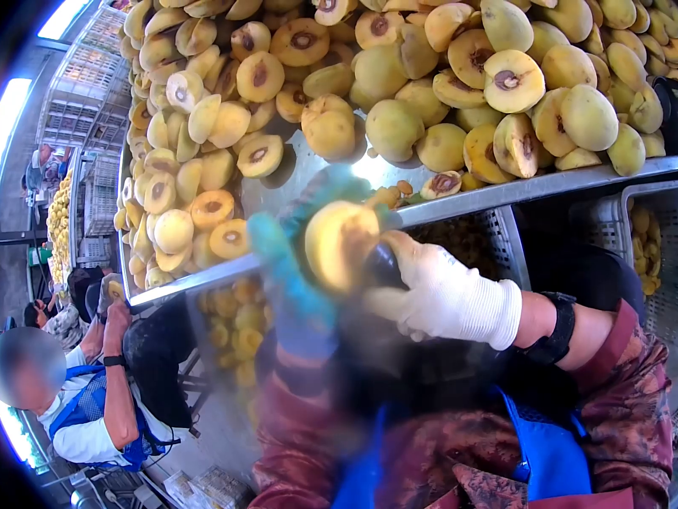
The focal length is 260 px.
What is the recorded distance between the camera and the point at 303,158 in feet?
1.095

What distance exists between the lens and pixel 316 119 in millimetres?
274

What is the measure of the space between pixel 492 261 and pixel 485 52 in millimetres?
468

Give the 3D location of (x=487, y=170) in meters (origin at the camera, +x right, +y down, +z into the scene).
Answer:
(0.144, -0.084, 0.216)

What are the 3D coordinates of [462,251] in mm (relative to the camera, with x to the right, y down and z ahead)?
(294, -9, 572)

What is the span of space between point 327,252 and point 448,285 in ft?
0.287

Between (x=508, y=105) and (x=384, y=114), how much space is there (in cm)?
12.7

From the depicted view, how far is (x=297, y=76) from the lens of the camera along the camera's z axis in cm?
29.6

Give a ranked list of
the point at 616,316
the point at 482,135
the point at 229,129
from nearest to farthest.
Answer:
the point at 616,316, the point at 482,135, the point at 229,129

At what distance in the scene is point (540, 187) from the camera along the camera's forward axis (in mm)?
192

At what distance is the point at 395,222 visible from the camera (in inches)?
9.59

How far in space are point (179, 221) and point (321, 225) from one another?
0.253 metres

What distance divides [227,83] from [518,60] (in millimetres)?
372

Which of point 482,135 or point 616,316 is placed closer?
point 616,316

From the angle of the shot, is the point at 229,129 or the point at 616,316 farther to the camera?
the point at 229,129

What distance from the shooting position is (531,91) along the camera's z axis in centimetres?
14.4

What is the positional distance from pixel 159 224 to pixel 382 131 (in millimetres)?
318

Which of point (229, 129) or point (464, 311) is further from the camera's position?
point (229, 129)

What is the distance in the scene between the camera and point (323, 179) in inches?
7.27

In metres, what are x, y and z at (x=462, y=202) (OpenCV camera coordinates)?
(0.116, -0.050, 0.224)

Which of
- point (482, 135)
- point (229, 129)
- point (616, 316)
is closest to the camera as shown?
point (616, 316)

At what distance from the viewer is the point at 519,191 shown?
20.0cm

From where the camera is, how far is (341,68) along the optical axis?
258 millimetres
